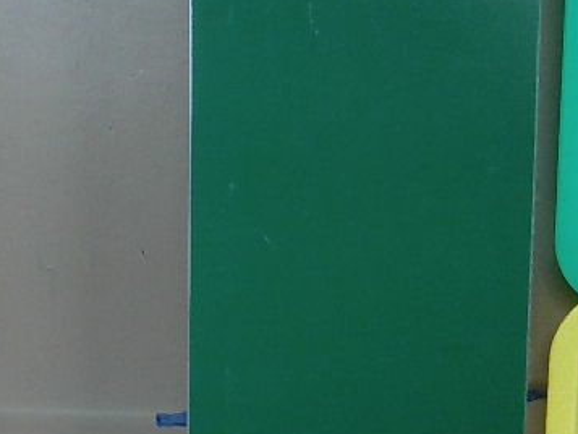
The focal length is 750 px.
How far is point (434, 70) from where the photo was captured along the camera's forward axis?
0.329 meters

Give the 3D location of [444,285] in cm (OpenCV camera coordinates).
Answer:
(6.8, 3.0, 33.6)

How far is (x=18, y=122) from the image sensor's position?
38.6 centimetres

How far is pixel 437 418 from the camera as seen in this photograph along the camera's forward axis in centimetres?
34.1

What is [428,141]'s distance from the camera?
1.086ft

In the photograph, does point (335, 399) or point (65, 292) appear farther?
point (65, 292)

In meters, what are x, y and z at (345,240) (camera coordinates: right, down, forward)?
(0.024, 0.010, 0.331)

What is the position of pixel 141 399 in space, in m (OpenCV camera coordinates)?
(-0.080, 0.099, 0.401)

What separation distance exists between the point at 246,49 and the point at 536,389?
9.46 inches

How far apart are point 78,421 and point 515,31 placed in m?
0.292

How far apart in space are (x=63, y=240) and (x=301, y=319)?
14.3 centimetres

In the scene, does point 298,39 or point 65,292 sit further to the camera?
point 65,292

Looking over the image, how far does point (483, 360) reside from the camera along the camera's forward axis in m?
0.340

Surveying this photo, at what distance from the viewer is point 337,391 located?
336 millimetres

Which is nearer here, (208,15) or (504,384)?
(208,15)

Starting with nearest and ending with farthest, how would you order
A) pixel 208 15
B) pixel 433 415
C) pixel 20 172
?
1. pixel 208 15
2. pixel 433 415
3. pixel 20 172

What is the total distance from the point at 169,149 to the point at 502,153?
16.6 cm

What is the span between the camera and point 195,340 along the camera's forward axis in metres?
0.327

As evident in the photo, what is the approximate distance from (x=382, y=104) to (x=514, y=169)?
0.208 ft

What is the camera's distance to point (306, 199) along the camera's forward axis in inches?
12.93

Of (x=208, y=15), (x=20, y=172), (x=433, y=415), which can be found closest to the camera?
(x=208, y=15)

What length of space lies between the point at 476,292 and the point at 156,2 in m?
0.215

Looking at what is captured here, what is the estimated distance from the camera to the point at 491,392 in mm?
342
